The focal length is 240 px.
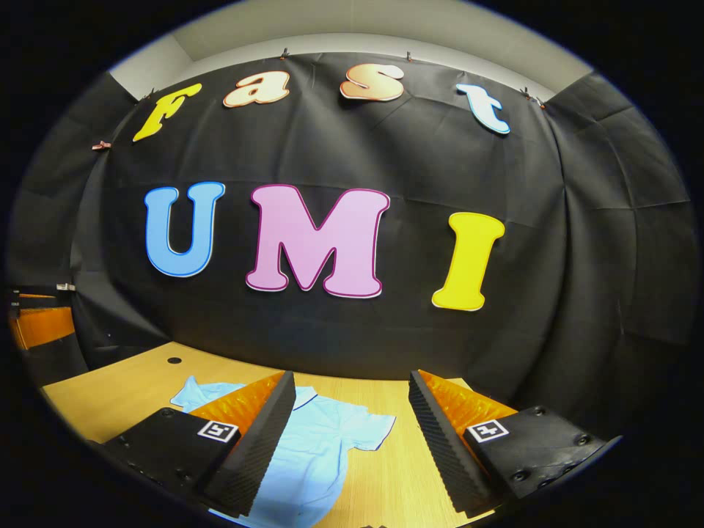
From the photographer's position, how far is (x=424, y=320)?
60.0 centimetres

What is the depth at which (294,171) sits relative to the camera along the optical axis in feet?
1.914

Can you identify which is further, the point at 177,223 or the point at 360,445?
the point at 177,223

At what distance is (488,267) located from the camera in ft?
1.913

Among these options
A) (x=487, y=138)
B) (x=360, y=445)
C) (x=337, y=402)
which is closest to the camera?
(x=360, y=445)

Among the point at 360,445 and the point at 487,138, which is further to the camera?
the point at 487,138

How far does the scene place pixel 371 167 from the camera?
58.7 cm

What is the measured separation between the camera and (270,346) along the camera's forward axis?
0.645 metres

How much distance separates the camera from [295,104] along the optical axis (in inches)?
22.62

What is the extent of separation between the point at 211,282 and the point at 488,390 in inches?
39.59

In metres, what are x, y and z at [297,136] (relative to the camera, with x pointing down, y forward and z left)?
(-0.424, 0.579, 0.158)

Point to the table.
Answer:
[116, 396]

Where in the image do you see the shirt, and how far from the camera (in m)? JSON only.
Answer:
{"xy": [321, 447], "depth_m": 0.302}

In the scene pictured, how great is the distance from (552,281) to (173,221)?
1.267 meters

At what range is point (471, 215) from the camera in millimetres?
574

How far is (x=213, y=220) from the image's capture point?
1.929ft

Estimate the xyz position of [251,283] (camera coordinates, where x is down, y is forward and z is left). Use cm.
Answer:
(5.9, 59.3, 27.3)

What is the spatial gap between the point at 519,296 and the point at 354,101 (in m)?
0.862

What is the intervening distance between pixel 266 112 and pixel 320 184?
381 millimetres
